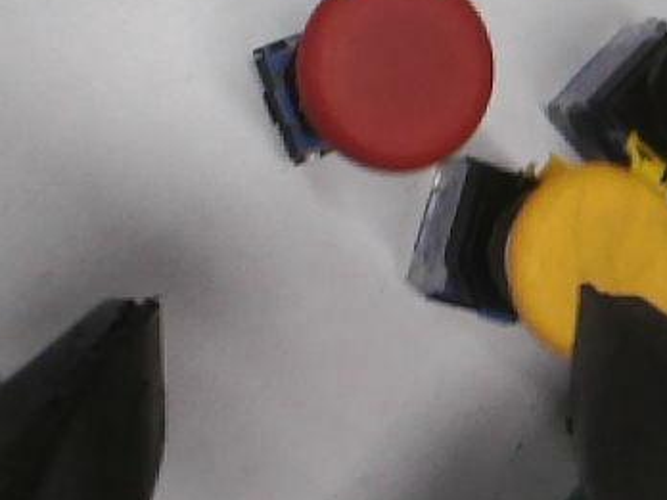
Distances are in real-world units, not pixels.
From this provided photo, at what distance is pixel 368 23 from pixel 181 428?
4.87 inches

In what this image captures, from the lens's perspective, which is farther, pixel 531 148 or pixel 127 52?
pixel 531 148

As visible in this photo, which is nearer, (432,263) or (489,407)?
(432,263)

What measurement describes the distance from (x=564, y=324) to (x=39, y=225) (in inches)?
5.09

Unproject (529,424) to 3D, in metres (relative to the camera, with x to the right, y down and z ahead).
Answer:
(0.055, 0.048, 0.269)

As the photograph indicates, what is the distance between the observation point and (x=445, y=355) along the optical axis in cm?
26.2

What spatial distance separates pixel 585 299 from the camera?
0.399 ft

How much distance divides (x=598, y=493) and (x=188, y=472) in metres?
0.15

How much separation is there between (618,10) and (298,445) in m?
0.15

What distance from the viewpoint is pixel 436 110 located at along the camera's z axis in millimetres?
176

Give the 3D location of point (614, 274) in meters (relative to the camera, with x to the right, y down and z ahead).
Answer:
(0.056, 0.005, 0.187)

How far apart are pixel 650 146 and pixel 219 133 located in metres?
0.11

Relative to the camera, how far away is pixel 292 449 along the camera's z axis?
0.835 ft

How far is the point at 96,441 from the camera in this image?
0.10m

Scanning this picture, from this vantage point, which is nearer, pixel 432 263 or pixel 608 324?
pixel 608 324

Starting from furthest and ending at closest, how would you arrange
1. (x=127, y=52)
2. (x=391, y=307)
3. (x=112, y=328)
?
(x=391, y=307)
(x=127, y=52)
(x=112, y=328)

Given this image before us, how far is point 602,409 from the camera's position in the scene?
0.11m

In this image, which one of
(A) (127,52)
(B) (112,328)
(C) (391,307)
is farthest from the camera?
(C) (391,307)

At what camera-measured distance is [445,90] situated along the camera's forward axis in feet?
0.58

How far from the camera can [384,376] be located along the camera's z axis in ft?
0.85

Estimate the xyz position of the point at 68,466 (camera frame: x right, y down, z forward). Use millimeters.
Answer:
(-24, 19, 90)

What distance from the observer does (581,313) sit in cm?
12.2

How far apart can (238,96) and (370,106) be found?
0.254 ft
